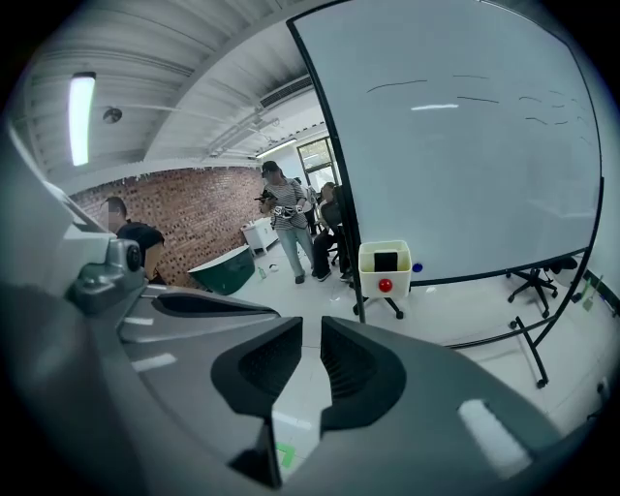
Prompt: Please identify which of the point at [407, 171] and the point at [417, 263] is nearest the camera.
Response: The point at [407, 171]

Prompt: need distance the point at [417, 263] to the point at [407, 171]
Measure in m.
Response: 0.249 meters

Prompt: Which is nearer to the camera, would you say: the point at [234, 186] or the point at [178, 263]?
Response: The point at [178, 263]

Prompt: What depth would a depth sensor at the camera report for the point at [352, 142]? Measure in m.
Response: 0.297 meters

